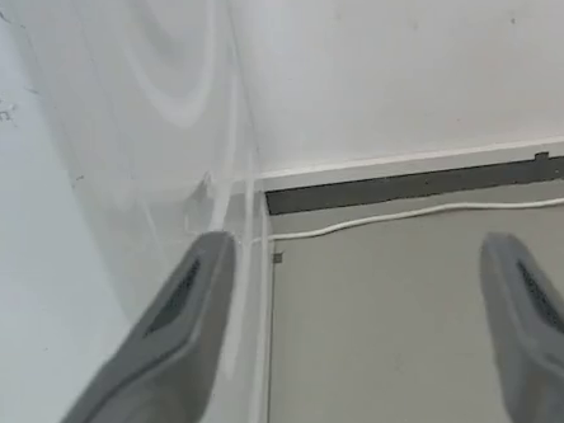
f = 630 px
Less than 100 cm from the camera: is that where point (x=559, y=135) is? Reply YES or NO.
YES.
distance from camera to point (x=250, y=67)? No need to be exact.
~79 cm.
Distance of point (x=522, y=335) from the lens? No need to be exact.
~8 cm.
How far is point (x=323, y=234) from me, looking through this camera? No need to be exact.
~86 cm.
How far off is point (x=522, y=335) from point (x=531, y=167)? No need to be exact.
~81 cm.
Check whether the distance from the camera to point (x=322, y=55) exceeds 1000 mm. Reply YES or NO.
NO.
